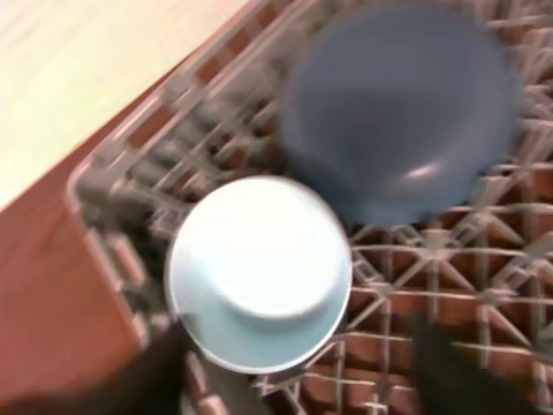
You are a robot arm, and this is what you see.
Find out if pixel (16, 25) is farther than 0.3 meters from the camera
True or false?
=> true
How far away from the viewer does pixel (355, 91) sit? [m] Digits only.
=> 0.280
Say which is more distant from the camera: pixel (207, 317) or pixel (160, 251).
=> pixel (160, 251)
Is it pixel (20, 248) or pixel (198, 332) that's closer to the camera?
=> pixel (198, 332)
From where this photo was taken, how far away is pixel (323, 158)? [m] Digits only.
=> 0.290
distance from pixel (160, 251) to pixel (323, 158)? [m] Digits only.
=> 0.214
